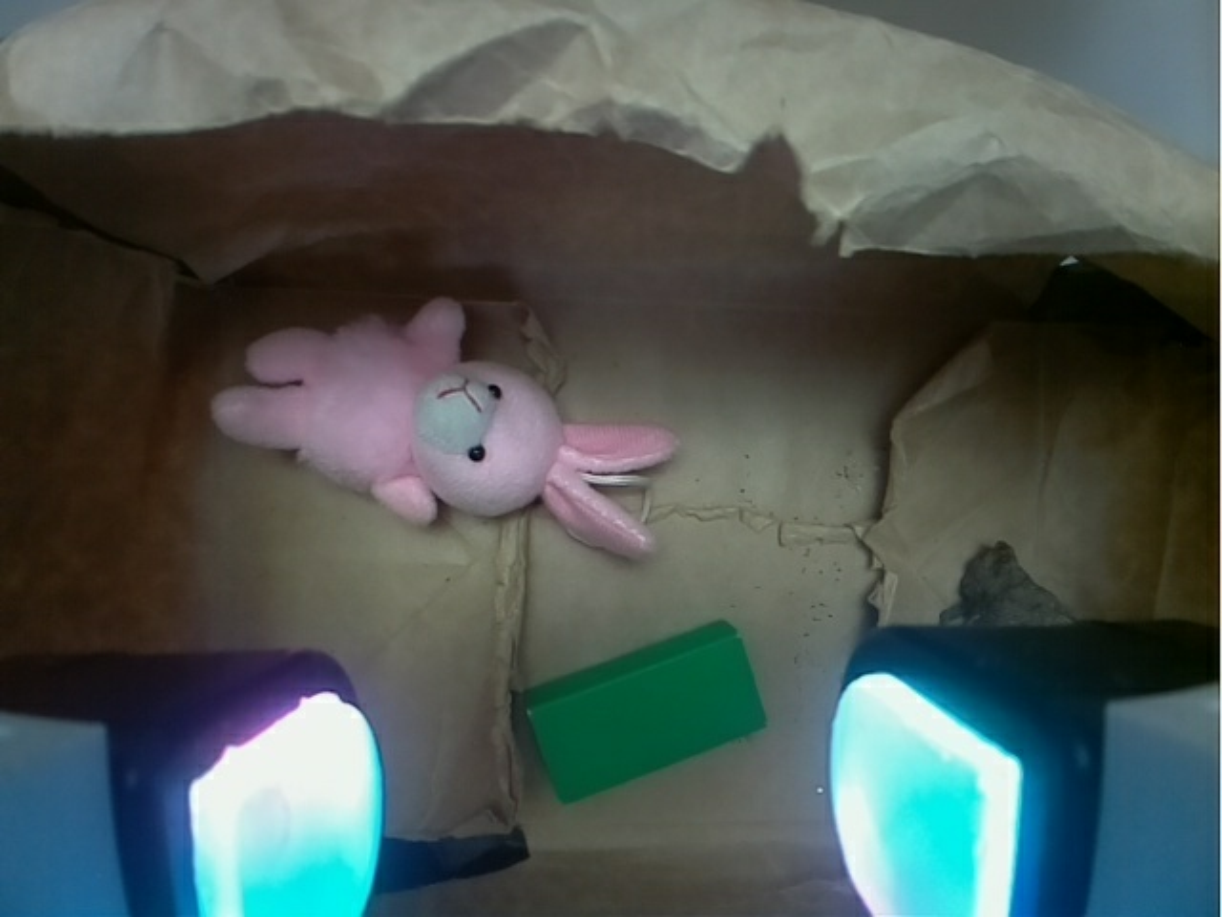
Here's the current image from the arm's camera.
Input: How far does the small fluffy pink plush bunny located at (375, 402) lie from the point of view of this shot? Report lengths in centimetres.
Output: 15.0cm, roughly.
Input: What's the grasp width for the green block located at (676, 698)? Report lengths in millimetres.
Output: That'd be about 31mm.
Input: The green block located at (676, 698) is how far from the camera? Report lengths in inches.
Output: It's 6.7in away.
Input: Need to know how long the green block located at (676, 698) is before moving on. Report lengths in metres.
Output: I make the green block located at (676, 698) about 0.060m.
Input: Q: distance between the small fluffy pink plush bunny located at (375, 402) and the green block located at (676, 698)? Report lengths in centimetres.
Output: Estimated: 11.0cm.
